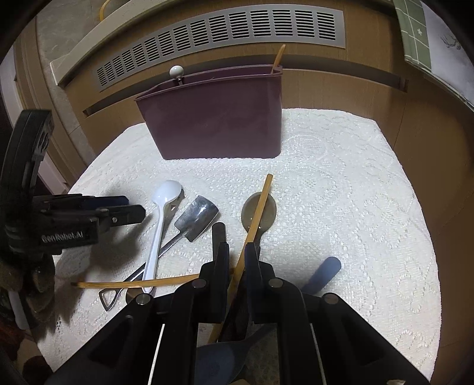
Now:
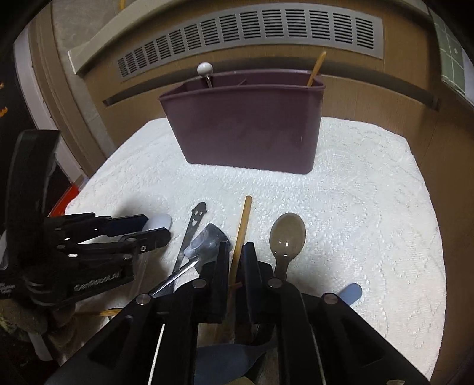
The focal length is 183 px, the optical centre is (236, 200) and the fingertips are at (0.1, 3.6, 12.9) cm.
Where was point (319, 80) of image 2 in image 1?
[278, 70]
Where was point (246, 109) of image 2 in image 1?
[212, 100]
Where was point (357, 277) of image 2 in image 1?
[333, 243]
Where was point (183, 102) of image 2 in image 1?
[157, 100]
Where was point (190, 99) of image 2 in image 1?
[162, 97]
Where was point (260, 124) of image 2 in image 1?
[227, 113]
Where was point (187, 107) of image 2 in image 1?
[160, 104]
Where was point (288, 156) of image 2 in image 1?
[255, 141]
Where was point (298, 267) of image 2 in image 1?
[271, 239]
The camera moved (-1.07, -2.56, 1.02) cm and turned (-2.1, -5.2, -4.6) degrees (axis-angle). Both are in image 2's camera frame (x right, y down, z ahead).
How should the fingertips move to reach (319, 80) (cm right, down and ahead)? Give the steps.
In image 1: (278, 70)
Lens distortion: too large to triangulate
Depth by eye ≈ 13.8 cm
Right of the camera ≈ 8.3 cm
Down from the camera ≈ -11.9 cm
Offset = (right, down, depth) − fingertips = (8.3, -11.9, 13.8) − (0.1, 3.6, 12.9) = (8.2, -15.5, 0.9) cm
Would closing now pinch that exact spot? no
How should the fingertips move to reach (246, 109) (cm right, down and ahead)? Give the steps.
In image 1: (212, 100)
Lens distortion: too large to triangulate
Depth by eye ≈ 16.3 cm
Right of the camera ≈ 1.0 cm
Down from the camera ≈ -9.0 cm
Offset = (right, down, depth) − fingertips = (1.0, -9.0, 16.3) − (0.1, 3.6, 12.9) = (0.9, -12.6, 3.4) cm
Would closing now pinch that exact spot? no
